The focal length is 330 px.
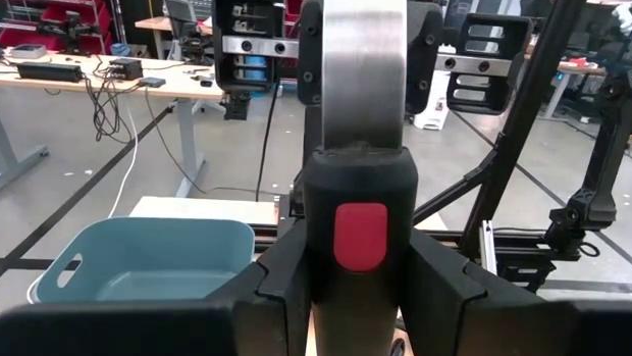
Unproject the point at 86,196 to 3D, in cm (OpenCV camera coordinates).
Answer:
(-155.8, 12.5, 225.2)

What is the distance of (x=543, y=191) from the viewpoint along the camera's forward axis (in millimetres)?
2894

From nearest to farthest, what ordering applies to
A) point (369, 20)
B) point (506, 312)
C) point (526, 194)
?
1. point (506, 312)
2. point (369, 20)
3. point (526, 194)

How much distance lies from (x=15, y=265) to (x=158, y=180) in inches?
38.29

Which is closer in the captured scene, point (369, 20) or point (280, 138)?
point (369, 20)

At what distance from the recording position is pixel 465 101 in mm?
214

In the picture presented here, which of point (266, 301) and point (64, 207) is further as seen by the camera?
point (64, 207)

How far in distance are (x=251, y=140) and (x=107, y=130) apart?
1.374 metres

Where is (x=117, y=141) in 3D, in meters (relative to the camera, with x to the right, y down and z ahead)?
(-1.761, -0.326, 2.956)

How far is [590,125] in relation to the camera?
4.655 metres

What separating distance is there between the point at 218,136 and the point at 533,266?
9.805 ft

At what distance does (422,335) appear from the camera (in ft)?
0.254

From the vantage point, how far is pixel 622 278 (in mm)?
1965

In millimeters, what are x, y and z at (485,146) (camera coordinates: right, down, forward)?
(1908, -355, 3650)

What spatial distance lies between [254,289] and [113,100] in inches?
86.35

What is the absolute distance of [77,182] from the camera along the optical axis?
7.823 ft

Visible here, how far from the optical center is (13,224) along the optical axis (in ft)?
6.409

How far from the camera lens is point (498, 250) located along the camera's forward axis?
0.738 m

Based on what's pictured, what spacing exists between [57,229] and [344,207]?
2.436 meters

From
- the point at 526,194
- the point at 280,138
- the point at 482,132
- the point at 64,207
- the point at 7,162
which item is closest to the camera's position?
the point at 64,207

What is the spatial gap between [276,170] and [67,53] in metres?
1.622

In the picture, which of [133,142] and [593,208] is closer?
[593,208]

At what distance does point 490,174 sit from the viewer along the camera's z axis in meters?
0.628
